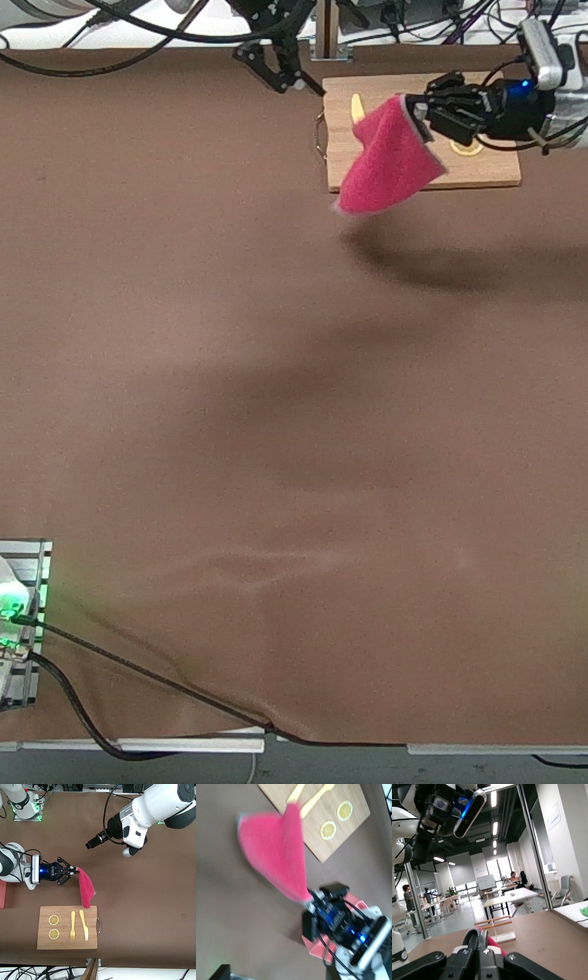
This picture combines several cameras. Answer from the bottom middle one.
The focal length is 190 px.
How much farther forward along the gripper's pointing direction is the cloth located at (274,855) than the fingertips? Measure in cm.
approximately 20.9 cm

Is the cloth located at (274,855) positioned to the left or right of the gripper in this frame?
left

